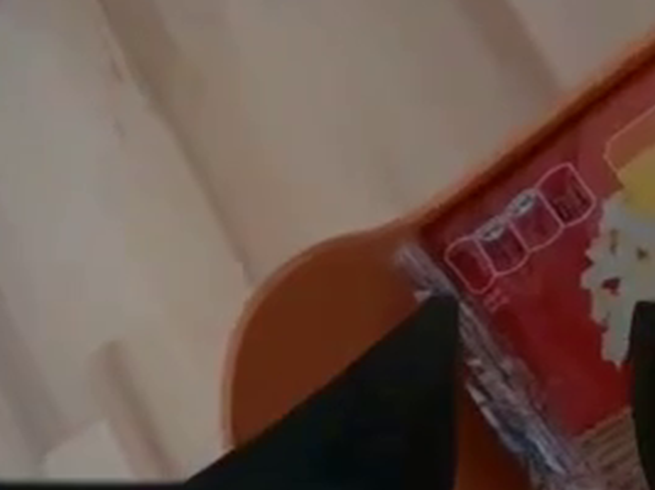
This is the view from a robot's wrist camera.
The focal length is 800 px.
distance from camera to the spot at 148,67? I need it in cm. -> 32.0 centimetres.
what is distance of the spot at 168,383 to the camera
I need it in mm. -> 327 millimetres.
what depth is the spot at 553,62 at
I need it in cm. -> 24.6 centimetres.
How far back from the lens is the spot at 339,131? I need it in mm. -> 284 millimetres.
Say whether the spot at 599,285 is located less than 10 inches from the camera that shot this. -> Yep.
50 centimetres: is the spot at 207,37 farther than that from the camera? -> Nope.
